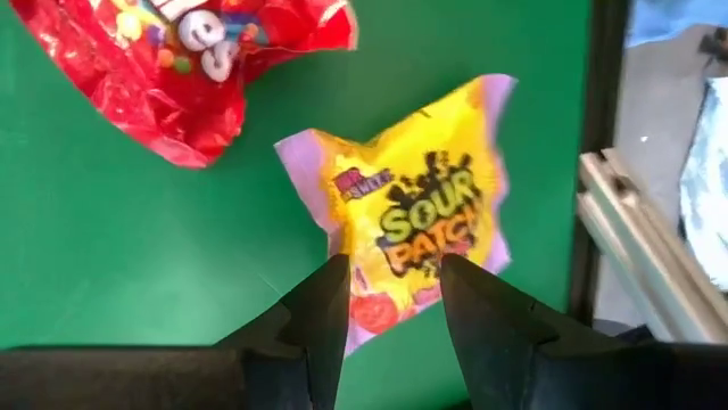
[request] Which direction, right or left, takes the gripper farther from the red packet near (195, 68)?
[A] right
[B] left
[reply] [A] right
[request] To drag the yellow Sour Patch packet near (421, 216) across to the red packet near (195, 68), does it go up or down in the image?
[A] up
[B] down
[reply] [A] up
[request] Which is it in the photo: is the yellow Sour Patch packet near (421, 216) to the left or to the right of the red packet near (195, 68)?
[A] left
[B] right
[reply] [B] right
